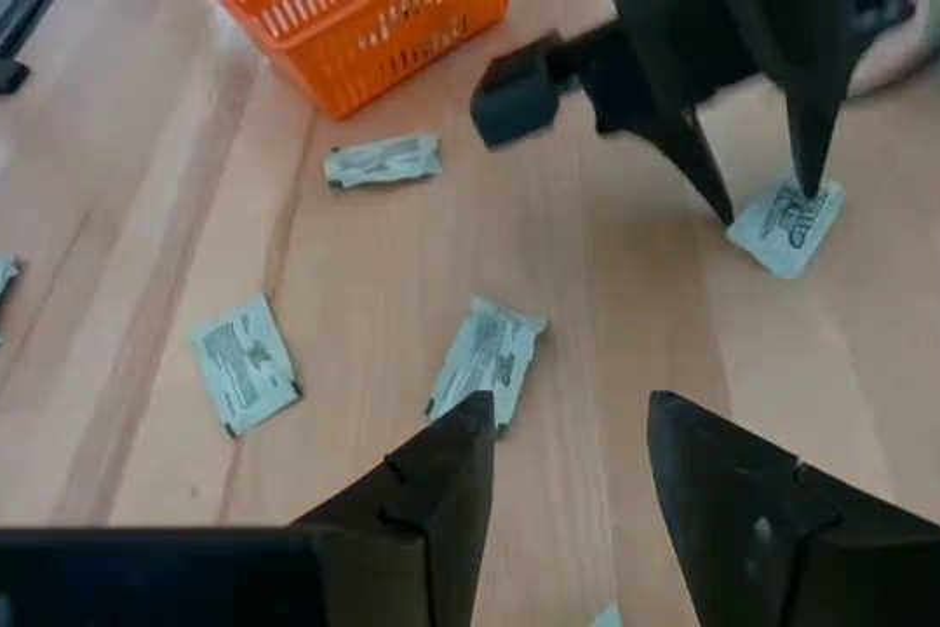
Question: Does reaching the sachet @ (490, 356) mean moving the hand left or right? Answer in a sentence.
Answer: The sachet @ (490, 356) is positioned to the gripper's left.

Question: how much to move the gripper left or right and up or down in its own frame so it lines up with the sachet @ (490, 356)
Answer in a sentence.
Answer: The in-plane displacement from the gripper axis to the sachet @ (490, 356) amounts to 0.8 inches to the left and 1.5 inches down.

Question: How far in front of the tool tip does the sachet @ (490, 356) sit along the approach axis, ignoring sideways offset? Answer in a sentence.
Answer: Projected onto the approach axis, the distance from the fingertips to the sachet @ (490, 356) comes to 4.3 inches.

